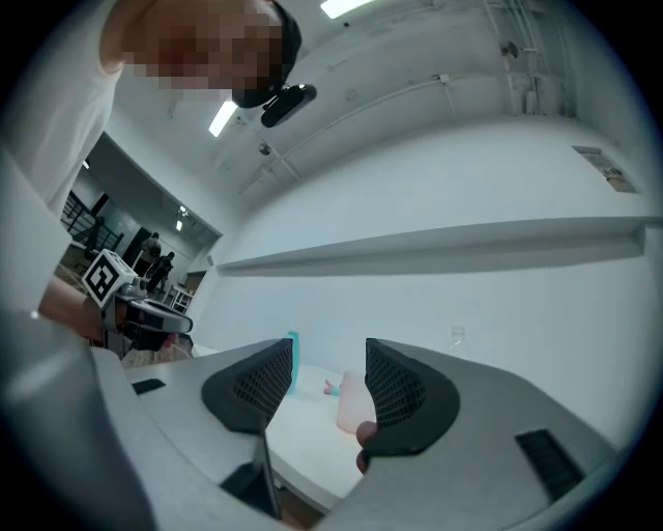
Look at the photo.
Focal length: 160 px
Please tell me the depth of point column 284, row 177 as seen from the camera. 268 cm.
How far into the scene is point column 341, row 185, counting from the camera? 155 cm.
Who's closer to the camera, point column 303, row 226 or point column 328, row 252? Point column 328, row 252.
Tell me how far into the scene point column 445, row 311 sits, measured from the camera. 62 cm.
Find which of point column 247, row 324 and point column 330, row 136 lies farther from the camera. Point column 330, row 136.
